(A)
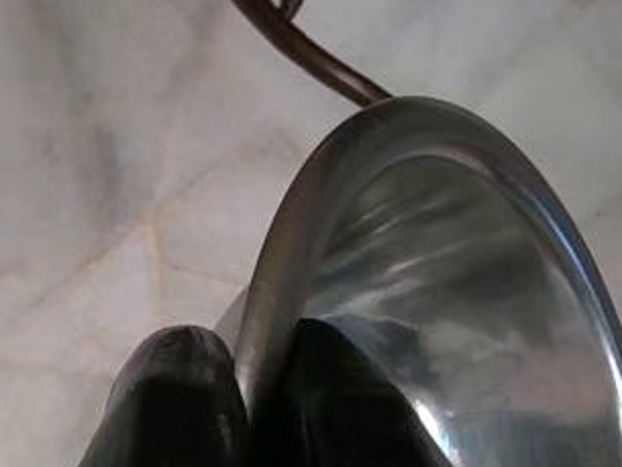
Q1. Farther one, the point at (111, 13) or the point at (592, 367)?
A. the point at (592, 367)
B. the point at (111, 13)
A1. B.

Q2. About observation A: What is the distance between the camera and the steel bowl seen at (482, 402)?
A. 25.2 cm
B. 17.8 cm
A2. B.

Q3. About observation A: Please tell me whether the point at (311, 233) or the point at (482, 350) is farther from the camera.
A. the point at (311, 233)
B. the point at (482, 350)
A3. B.

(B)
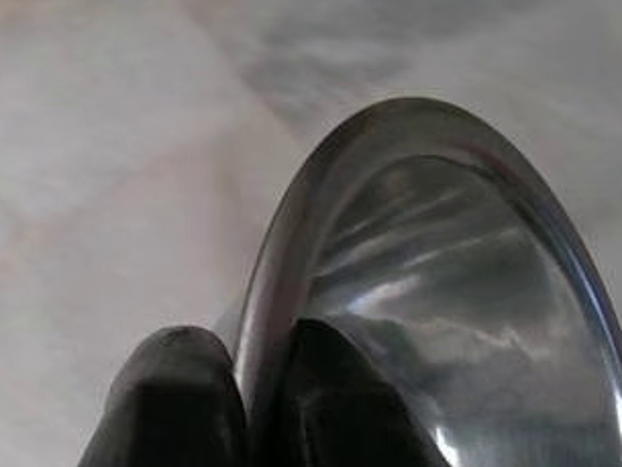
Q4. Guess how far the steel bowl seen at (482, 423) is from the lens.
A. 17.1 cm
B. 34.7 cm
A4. A.

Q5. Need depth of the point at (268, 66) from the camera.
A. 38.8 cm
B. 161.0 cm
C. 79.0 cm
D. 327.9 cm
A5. C.

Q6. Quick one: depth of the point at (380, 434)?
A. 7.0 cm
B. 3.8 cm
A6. A.

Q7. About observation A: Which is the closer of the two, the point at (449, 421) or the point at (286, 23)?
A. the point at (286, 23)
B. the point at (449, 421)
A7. B.

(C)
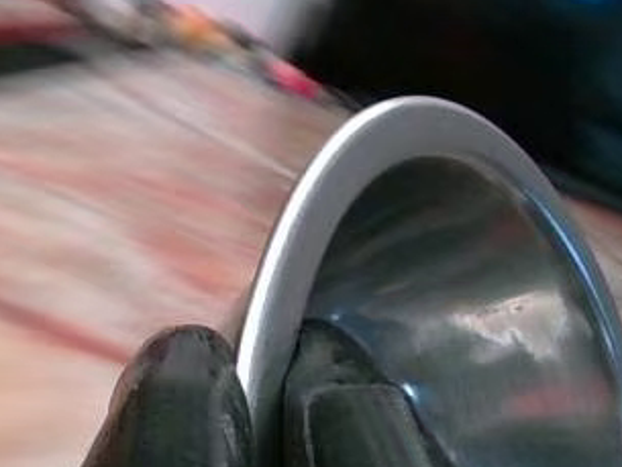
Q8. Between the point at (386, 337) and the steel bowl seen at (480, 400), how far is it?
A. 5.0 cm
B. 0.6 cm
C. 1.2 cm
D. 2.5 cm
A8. D.

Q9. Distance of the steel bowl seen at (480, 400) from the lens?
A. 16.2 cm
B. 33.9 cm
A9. A.

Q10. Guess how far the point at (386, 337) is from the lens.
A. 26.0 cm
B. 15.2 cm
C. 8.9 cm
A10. B.

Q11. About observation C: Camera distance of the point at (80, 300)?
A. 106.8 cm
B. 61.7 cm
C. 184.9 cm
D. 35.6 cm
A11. D.

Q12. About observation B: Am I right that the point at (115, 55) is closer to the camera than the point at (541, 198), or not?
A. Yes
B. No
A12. B.

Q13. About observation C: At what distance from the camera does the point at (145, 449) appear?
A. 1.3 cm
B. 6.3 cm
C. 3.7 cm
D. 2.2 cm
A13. B.

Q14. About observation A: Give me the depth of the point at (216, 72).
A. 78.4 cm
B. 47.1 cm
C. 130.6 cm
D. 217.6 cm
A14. A.

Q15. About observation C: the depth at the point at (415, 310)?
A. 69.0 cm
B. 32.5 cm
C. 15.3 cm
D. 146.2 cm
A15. C.

